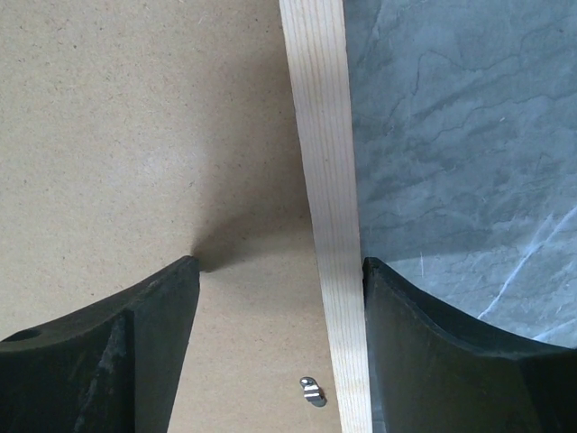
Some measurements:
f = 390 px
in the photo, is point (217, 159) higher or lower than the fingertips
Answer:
higher
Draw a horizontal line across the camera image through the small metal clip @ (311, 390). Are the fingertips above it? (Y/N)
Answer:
Y
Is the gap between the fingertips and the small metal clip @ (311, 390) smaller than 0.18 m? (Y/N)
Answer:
Y
